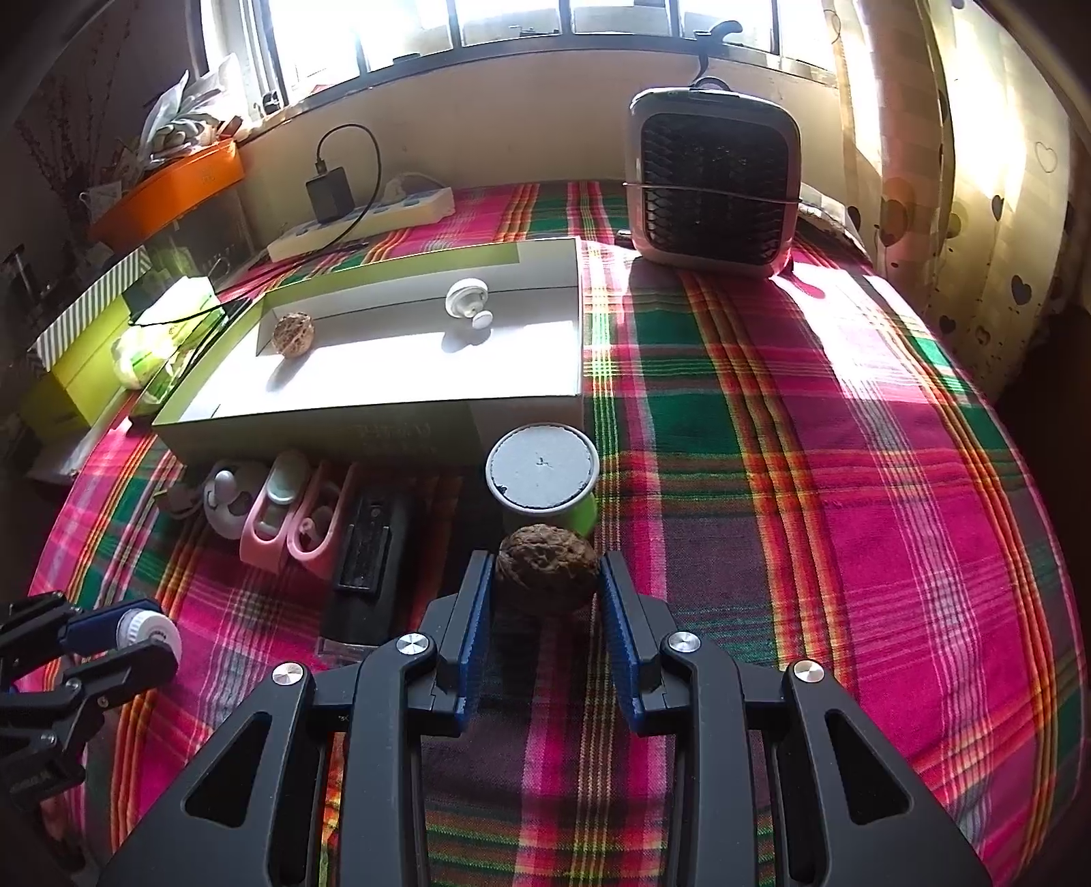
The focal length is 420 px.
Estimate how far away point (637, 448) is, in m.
0.166
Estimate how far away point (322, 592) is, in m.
0.136
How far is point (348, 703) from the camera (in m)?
0.063
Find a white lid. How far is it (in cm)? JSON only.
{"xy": [539, 469], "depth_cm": 12.4}
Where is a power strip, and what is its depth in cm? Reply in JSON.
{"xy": [426, 207], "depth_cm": 38.4}
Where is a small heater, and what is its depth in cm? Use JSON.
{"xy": [714, 161], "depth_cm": 19.3}
